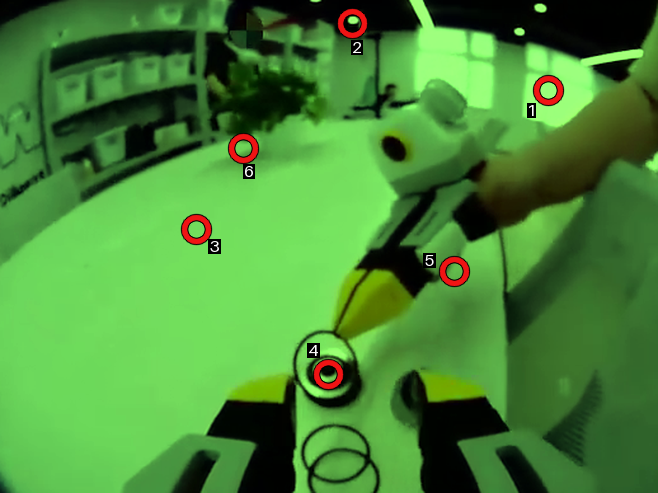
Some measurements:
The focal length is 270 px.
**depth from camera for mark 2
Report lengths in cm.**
351.5 centimetres

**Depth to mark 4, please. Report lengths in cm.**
17.3 centimetres

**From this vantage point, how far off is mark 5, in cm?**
29.1 centimetres

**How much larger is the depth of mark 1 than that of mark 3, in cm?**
237.5 centimetres

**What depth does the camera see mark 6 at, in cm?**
99.5 centimetres

